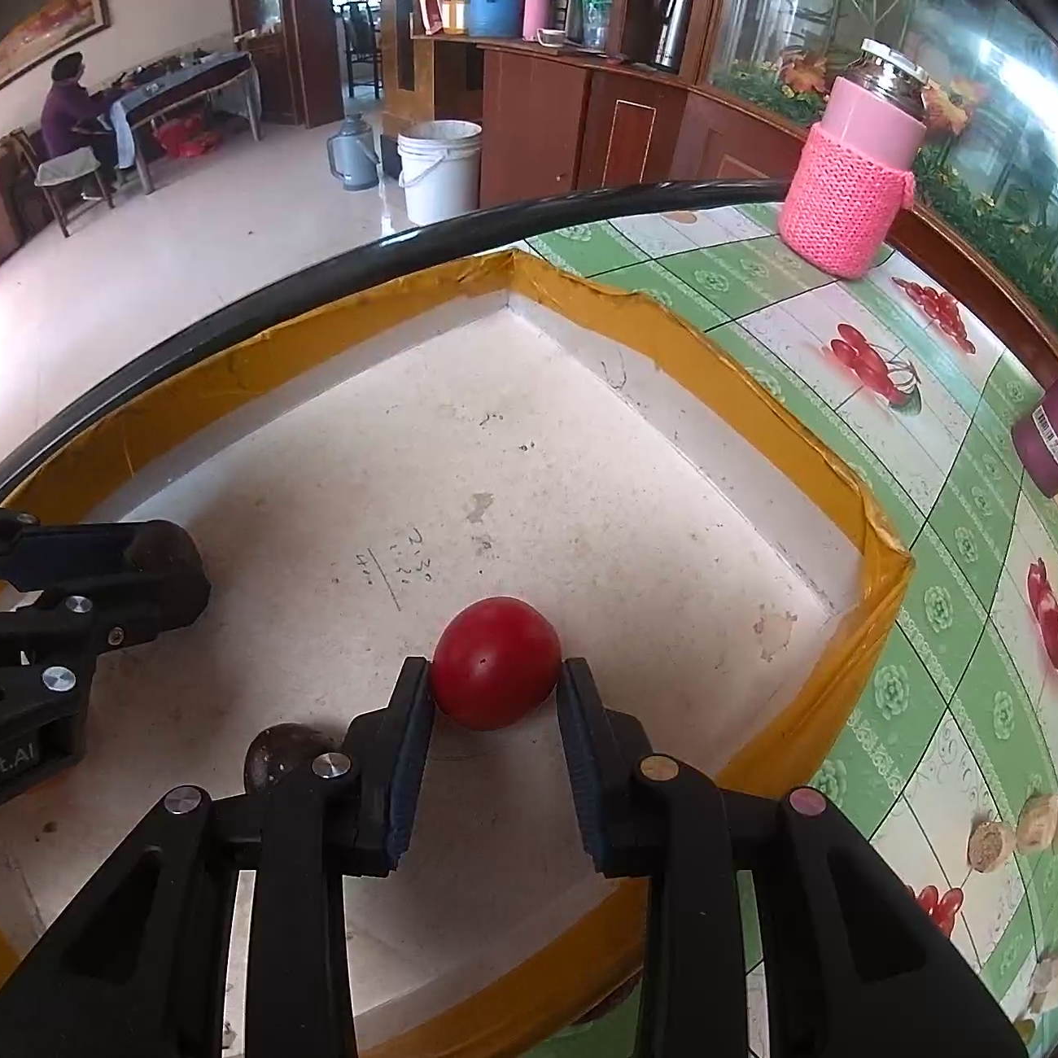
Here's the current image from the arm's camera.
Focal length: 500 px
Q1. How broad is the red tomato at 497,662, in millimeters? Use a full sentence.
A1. The physical width of the red tomato at 497,662 comes out to 32 mm.

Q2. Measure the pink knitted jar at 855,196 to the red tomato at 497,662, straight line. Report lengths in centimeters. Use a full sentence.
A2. The estimated distance from the red tomato at 497,662 to the pink knitted jar at 855,196 is 34.8 cm.

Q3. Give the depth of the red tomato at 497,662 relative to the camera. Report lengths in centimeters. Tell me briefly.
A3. The red tomato at 497,662 sits 10.5 cm from the camera.

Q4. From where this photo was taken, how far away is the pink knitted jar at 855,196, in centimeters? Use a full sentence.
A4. The z-distance from the camera to the pink knitted jar at 855,196 is 19.5 cm.

